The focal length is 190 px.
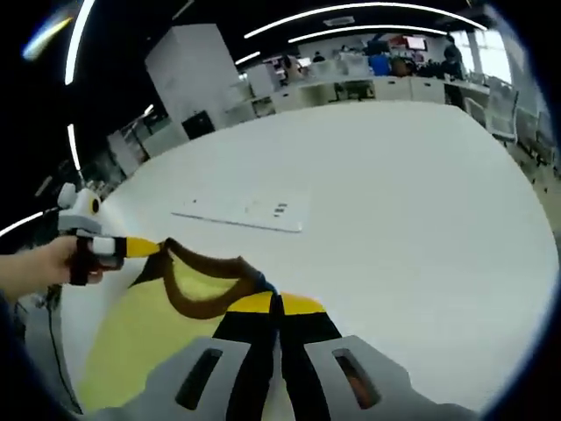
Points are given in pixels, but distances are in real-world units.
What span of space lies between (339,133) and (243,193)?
0.253m

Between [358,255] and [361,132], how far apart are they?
30.5 centimetres

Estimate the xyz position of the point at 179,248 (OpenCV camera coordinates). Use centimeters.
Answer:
(-11.5, 4.4, 19.3)

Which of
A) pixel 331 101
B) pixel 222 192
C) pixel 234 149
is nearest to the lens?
pixel 222 192

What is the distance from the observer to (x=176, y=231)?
0.296 meters

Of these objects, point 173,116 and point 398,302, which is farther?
point 173,116

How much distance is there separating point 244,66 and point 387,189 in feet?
21.774

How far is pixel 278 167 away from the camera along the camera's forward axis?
339 mm

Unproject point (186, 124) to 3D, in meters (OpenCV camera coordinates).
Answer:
(-1.279, -1.223, 2.181)

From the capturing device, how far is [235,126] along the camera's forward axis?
84.2 centimetres

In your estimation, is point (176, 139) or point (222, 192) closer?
point (222, 192)

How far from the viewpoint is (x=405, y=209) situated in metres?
0.175

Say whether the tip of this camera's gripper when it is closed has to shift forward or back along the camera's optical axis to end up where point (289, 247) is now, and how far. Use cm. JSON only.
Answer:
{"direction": "forward", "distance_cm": 6.7}

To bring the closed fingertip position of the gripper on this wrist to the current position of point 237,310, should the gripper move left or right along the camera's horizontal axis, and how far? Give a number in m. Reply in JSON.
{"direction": "left", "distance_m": 0.032}

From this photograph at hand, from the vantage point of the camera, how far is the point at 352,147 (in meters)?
0.310

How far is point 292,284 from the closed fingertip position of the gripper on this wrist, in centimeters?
3.6

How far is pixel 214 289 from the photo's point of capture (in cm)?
16.4

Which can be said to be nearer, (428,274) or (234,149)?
(428,274)

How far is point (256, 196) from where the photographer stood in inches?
11.46

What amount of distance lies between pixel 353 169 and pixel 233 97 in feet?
8.080

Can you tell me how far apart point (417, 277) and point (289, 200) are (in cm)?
18.5

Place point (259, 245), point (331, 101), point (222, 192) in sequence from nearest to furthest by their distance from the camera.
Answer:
1. point (259, 245)
2. point (222, 192)
3. point (331, 101)

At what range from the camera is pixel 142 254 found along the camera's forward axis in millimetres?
184

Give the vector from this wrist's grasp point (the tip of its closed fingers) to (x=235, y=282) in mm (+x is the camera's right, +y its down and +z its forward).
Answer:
(-49, 9, 28)

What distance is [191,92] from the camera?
2.185m

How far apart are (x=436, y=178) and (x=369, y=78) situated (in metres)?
1.800

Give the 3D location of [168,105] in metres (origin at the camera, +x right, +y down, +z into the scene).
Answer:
(-1.890, -1.836, 2.446)
